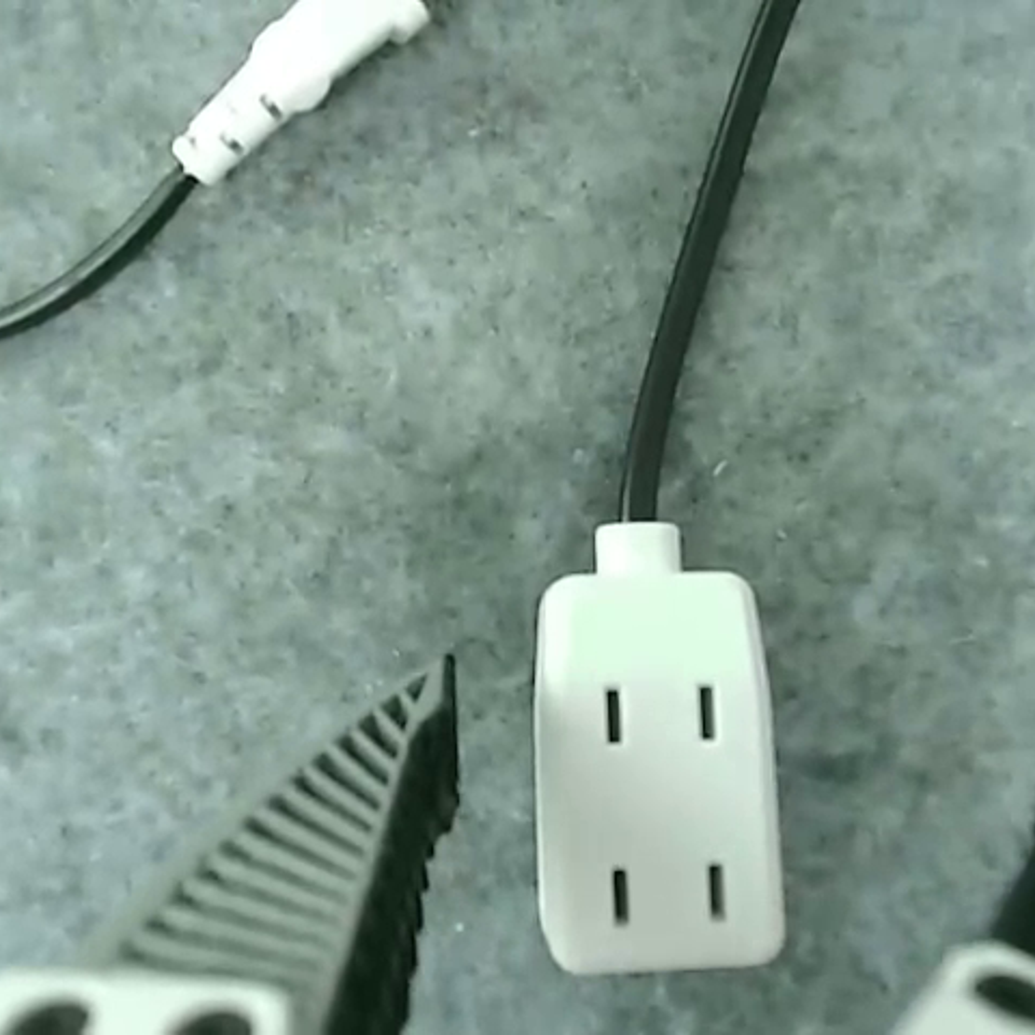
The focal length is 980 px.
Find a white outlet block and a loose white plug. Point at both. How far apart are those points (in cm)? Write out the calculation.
White outlet block: pixel (654, 777), depth ≈ 11.0 cm
Loose white plug: pixel (292, 65), depth ≈ 11.5 cm
Gap across the image ≈ 9.2 cm
Depth gap = 11.5 - 11.0 = 0.5 cm
Distance = √(gap across the image² + depth gap²) = √(9.2² + 0.5²) = 9.2 cm
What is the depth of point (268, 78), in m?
0.115
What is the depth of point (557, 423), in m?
0.129
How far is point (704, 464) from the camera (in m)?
0.129
